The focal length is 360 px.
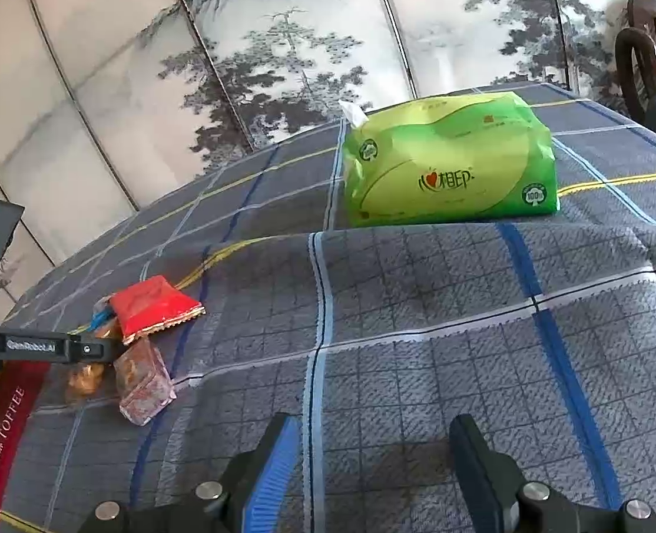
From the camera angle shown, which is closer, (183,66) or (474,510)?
(474,510)

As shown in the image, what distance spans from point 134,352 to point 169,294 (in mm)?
60

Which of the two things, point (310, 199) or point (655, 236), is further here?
point (310, 199)

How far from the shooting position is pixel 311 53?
86.7 cm

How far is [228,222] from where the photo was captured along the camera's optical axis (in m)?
0.356

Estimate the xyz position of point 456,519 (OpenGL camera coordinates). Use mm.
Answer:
(40, -80, -89)

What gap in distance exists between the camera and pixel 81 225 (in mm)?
1134

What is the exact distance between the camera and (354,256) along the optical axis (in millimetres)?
197

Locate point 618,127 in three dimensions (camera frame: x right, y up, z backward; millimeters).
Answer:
(285, 160, -263)

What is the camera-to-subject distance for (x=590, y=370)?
10.9cm

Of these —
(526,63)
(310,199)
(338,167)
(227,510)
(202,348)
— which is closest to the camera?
(227,510)

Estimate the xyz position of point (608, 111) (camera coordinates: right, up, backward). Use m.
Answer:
(0.315, 0.203, -0.303)

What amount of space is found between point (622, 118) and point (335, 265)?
36.6 centimetres

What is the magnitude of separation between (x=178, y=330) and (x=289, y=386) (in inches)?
4.67

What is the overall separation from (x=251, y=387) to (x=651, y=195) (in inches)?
11.07

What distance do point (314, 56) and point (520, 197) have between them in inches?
34.76

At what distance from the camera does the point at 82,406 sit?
0.218 m

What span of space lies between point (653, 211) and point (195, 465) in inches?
11.87

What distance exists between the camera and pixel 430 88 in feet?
3.073

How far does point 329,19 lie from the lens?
0.814 metres

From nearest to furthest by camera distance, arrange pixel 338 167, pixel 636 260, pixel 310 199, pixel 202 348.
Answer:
1. pixel 636 260
2. pixel 202 348
3. pixel 310 199
4. pixel 338 167

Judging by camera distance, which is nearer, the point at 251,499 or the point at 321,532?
the point at 251,499

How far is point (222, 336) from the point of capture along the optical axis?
8.29 inches
